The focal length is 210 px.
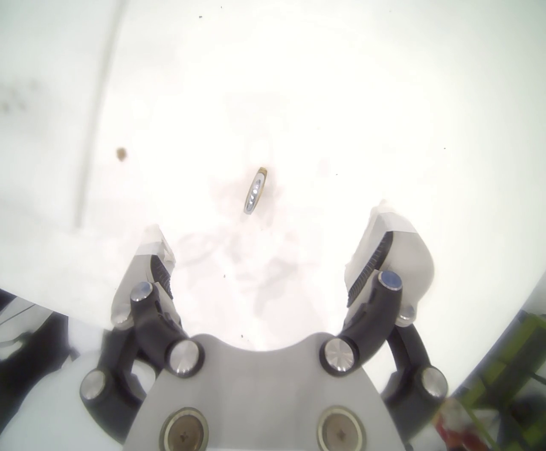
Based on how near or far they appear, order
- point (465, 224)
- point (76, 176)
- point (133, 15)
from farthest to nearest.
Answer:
point (465, 224)
point (76, 176)
point (133, 15)

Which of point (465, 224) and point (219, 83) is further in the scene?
point (465, 224)

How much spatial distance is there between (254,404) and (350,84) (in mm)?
243

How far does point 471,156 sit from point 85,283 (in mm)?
486

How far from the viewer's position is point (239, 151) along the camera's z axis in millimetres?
212

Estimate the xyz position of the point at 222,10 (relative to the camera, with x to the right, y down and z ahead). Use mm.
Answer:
(-45, -189, 177)

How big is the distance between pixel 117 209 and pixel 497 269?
48.3 centimetres

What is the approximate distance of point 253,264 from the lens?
24.7 cm

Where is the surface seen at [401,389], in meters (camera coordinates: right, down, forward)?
(0.043, 0.057, 0.063)

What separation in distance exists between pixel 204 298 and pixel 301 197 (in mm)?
174

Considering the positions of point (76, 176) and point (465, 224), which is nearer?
point (76, 176)

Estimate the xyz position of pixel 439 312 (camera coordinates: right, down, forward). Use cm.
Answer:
(23.2, 13.1, 27.0)

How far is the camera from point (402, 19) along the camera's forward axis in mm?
179

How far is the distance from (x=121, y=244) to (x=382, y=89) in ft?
1.083

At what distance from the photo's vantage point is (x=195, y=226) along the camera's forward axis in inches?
9.18

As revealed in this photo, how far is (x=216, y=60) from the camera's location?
0.619 ft

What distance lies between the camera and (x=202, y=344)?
6.2cm

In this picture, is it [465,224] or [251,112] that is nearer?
[251,112]

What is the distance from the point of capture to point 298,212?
231 mm

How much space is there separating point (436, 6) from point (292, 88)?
6.38 inches

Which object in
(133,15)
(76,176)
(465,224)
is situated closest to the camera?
(133,15)

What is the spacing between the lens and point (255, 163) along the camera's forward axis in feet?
0.708

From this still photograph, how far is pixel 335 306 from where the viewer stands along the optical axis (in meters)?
0.264
